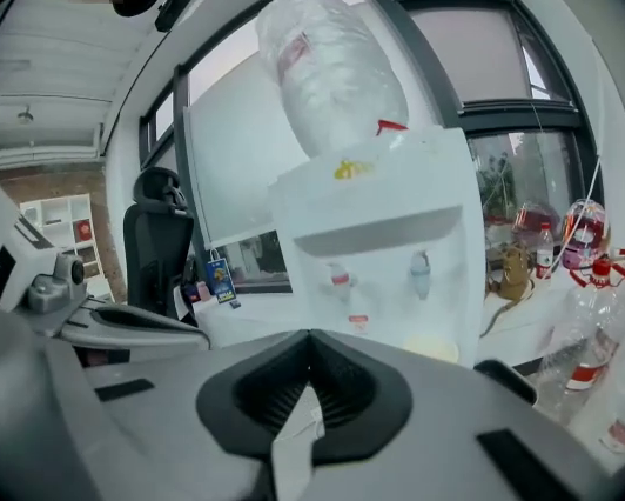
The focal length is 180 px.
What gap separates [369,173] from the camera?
21.1 cm

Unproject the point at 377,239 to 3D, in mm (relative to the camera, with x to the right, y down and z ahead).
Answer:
(99, -17, 260)

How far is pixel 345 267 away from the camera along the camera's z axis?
0.29 meters

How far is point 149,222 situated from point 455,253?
36.45 inches

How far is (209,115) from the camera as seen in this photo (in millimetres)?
1011

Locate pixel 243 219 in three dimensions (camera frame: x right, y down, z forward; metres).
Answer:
(-0.463, -0.207, 1.134)

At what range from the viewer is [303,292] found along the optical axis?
0.30m

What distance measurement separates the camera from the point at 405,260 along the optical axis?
253 millimetres

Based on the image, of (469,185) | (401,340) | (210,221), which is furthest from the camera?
(210,221)

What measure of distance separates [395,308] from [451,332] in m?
0.10

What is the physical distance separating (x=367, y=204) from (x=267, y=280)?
1.08 metres

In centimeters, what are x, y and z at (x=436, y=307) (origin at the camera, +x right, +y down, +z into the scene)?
(19.8, 9.3, 24.5)

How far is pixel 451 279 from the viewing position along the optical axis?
217 millimetres

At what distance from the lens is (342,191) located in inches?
9.06

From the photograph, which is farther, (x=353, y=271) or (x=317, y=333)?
(x=353, y=271)

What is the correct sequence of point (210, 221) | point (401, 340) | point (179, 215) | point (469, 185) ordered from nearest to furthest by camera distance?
1. point (469, 185)
2. point (401, 340)
3. point (179, 215)
4. point (210, 221)

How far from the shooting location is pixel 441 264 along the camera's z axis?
0.22 m

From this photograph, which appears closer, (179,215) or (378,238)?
(378,238)

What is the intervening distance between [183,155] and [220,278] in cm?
103.4

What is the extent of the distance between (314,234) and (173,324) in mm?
206

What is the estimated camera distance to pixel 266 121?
2.899ft

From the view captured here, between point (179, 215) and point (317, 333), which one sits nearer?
point (317, 333)

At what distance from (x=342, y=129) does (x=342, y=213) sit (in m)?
0.14
